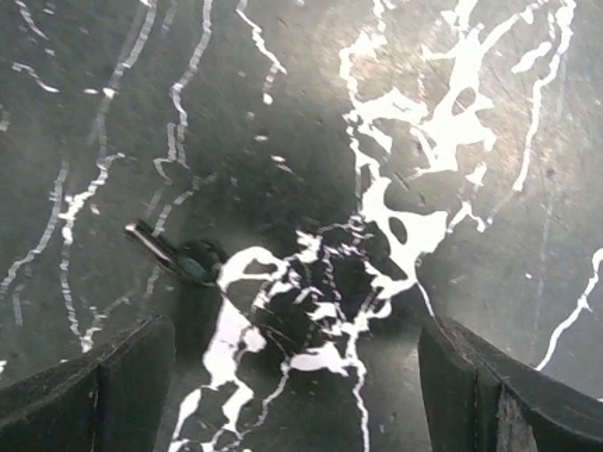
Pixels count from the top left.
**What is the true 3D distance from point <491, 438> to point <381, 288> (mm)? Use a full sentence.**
The Euclidean distance from point <491, 438> to point <381, 288> measures 89mm.

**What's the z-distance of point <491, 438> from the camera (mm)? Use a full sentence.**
The distance from the camera to point <491, 438> is 88mm.

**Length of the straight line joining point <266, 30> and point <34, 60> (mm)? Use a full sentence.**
The distance from point <266, 30> to point <34, 60> is 70mm.

